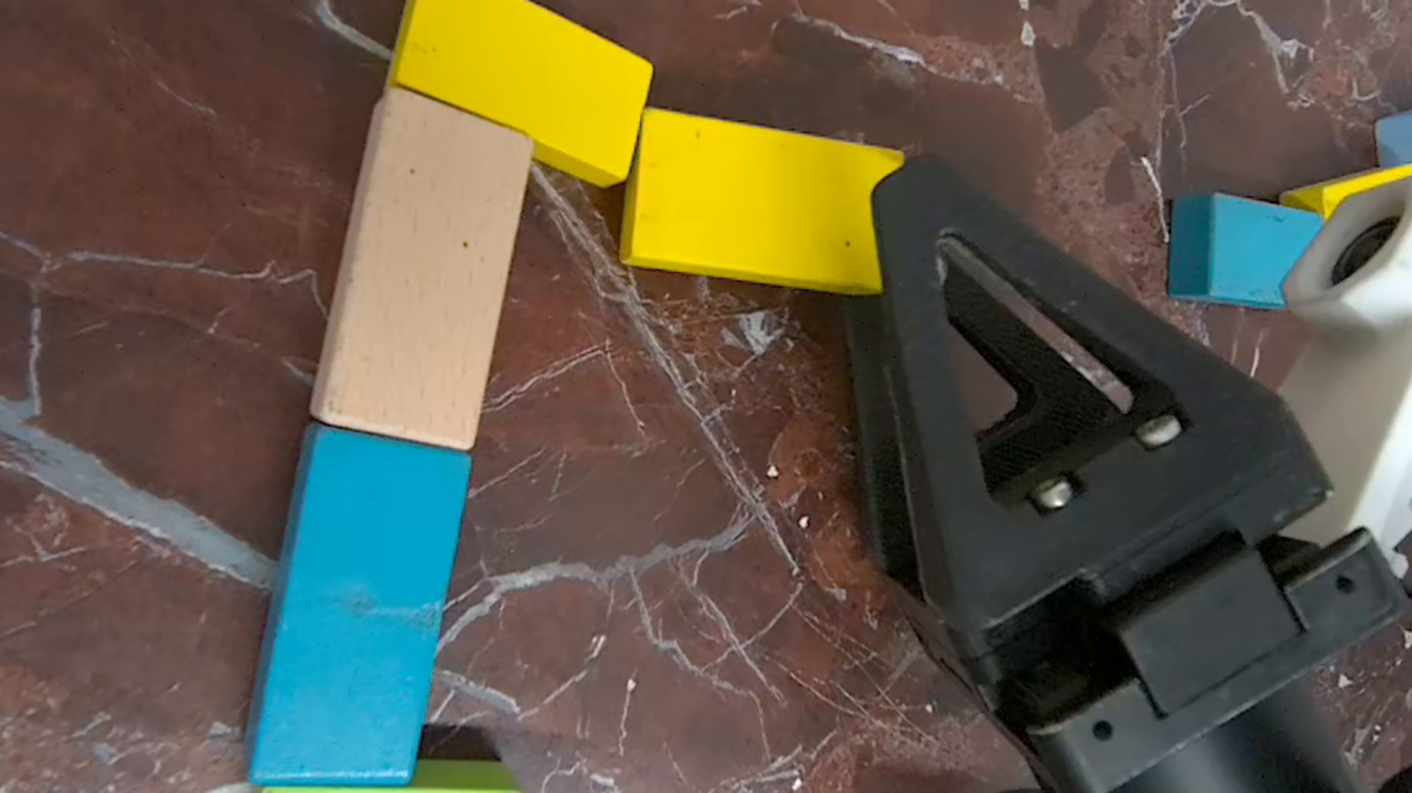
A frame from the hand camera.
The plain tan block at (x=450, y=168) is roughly 30 mm across.
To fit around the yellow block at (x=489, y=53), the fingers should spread 24 mm.
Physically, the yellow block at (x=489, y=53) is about 50 mm in length.
